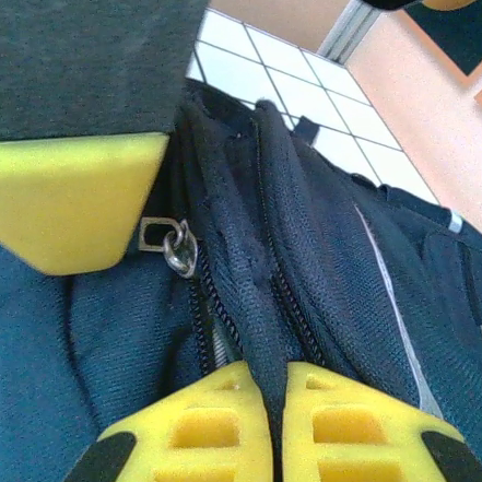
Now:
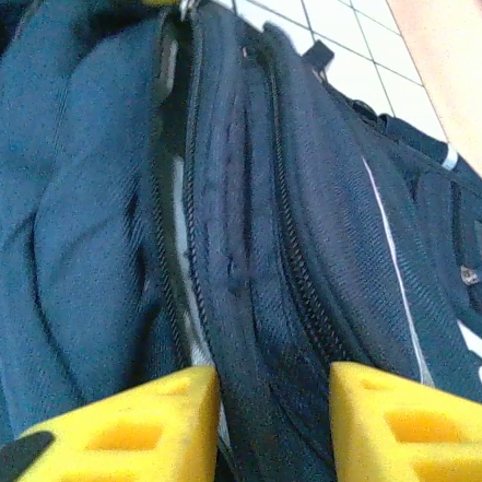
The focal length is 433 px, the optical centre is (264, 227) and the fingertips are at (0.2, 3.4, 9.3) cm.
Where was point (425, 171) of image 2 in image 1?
[429, 232]
